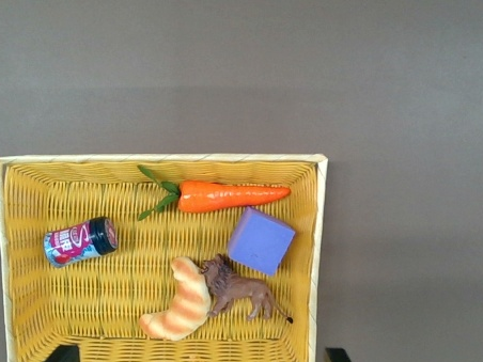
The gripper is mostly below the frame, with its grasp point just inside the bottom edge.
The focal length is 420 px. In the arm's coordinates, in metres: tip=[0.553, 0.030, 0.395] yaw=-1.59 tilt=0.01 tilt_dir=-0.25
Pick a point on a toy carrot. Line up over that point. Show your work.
Toy carrot: at (196, 197)
Spot straight below the gripper: (222, 219)
Gap right in the picture ≈ -0.032 m
Gap up in the picture ≈ 0.033 m
Picture right, in the arm's axes = (cos(yaw), sin(yaw)) = (cos(-1.59), sin(-1.59)) = (-0.019, -1.000)
Picture up, in the arm's axes = (-sin(yaw), cos(yaw)) = (1.000, -0.019)
Move = gap right · picture right + gap up · picture up = -0.032 · (-0.019, -1.000) + 0.033 · (1.000, -0.019) = (0.034, 0.031) m
Target = tip + move = (0.553, 0.030) + (0.034, 0.031) = (0.587, 0.061) m
Length of the move = √(0.034² + 0.031²) = 0.046 m
Lined up already (within 0.02 m)? 0.046 ≥ 0.02, so no
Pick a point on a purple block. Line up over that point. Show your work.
Purple block: at (260, 241)
Spot straight below the gripper: (222, 219)
Gap right in the picture ≈ 0.045 m
Gap up in the picture ≈ -0.019 m
Picture right, in the arm's axes = (cos(yaw), sin(yaw)) = (cos(-1.59), sin(-1.59)) = (-0.019, -1.000)
Picture up, in the arm's axes = (-sin(yaw), cos(yaw)) = (1.000, -0.019)
Move = gap right · picture right + gap up · picture up = 0.045 · (-0.019, -1.000) + (-0.019) · (1.000, -0.019) = (-0.020, -0.045) m
Target = tip + move = (0.553, 0.030) + (-0.020, -0.045) = (0.533, -0.015) m
Length of the move = √((-0.020)² + (-0.045)²) = 0.049 m
Lined up already (within 0.02 m)? 0.049 ≥ 0.02, so no
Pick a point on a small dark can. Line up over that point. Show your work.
Small dark can: at (89, 239)
Spot straight below the gripper: (222, 219)
Gap right in the picture ≈ -0.162 m
Gap up in the picture ≈ -0.015 m
Picture right, in the arm's axes = (cos(yaw), sin(yaw)) = (cos(-1.59), sin(-1.59)) = (-0.019, -1.000)
Picture up, in the arm's axes = (-sin(yaw), cos(yaw)) = (1.000, -0.019)
Move = gap right · picture right + gap up · picture up = -0.162 · (-0.019, -1.000) + (-0.015) · (1.000, -0.019) = (-0.012, 0.162) m
Target = tip + move = (0.553, 0.030) + (-0.012, 0.162) = (0.541, 0.192) m
Length of the move = √((-0.012)² + 0.162²) = 0.162 m
Lined up already (within 0.02 m)? 0.162 ≥ 0.02, so no
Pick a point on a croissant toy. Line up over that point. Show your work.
Croissant toy: at (184, 316)
Spot straight below the gripper: (222, 219)
Gap right in the picture ≈ -0.051 m
Gap up in the picture ≈ -0.122 m
Picture right, in the arm's axes = (cos(yaw), sin(yaw)) = (cos(-1.59), sin(-1.59)) = (-0.019, -1.000)
Picture up, in the arm's axes = (-sin(yaw), cos(yaw)) = (1.000, -0.019)
Move = gap right · picture right + gap up · picture up = -0.051 · (-0.019, -1.000) + (-0.122) · (1.000, -0.019) = (-0.121, 0.053) m
Target = tip + move = (0.553, 0.030) + (-0.121, 0.053) = (0.432, 0.083) m
Length of the move = √((-0.121)² + 0.053²) = 0.132 m
Lined up already (within 0.02 m)? 0.132 ≥ 0.02, so no
